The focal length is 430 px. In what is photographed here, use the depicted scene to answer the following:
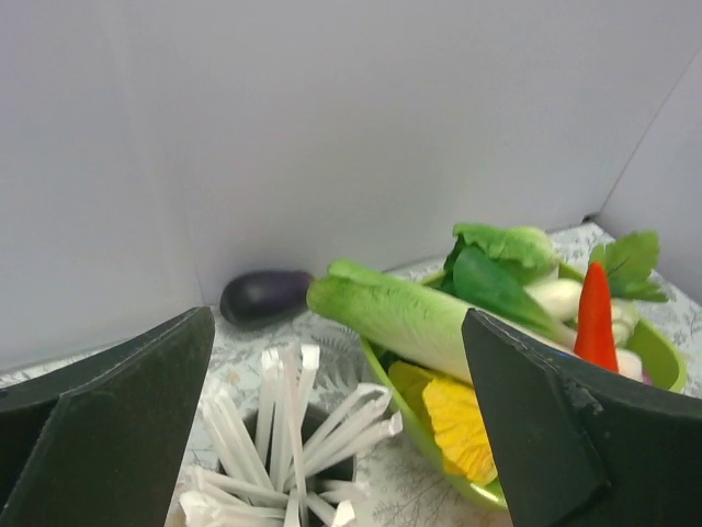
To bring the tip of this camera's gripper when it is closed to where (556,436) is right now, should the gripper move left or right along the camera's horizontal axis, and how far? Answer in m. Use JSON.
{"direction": "right", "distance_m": 0.045}

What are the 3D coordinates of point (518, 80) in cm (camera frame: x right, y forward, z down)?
(23.6, 57.3, -25.1)

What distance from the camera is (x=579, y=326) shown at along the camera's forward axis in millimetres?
441

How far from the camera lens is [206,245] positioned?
54.2 centimetres

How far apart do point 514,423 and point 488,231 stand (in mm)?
482

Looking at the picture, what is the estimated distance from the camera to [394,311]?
0.457 meters

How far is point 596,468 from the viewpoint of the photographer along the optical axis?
2.90 inches

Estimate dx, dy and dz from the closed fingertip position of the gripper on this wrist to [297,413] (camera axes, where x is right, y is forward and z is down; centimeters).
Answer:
(-3.3, 18.5, 9.5)

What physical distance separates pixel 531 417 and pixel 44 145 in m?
0.463

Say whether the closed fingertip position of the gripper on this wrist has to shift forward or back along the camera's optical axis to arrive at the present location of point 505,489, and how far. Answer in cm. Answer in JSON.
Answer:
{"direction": "back", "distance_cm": 3.5}

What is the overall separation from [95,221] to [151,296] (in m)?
0.131

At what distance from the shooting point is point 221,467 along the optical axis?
0.310m

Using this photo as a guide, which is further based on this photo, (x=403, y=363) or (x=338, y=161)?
(x=338, y=161)

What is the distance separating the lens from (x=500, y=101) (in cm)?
58.4

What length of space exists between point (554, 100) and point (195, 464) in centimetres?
67.3

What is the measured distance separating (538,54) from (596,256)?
27.3 centimetres

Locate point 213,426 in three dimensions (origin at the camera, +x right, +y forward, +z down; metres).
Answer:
(-0.088, 0.293, 0.109)

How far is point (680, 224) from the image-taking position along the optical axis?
741 millimetres

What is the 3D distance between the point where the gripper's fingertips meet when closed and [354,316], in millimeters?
324

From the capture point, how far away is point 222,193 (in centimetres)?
50.5

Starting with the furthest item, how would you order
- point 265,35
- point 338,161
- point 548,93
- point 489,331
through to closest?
1. point 548,93
2. point 338,161
3. point 265,35
4. point 489,331

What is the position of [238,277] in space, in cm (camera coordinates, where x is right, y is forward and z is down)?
(-13.7, 56.9, 1.3)

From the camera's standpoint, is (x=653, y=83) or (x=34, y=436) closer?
(x=34, y=436)

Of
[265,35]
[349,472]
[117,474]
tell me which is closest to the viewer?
[117,474]

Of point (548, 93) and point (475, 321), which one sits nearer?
point (475, 321)

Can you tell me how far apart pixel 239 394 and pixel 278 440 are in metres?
0.204

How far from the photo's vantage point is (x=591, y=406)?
0.247 feet
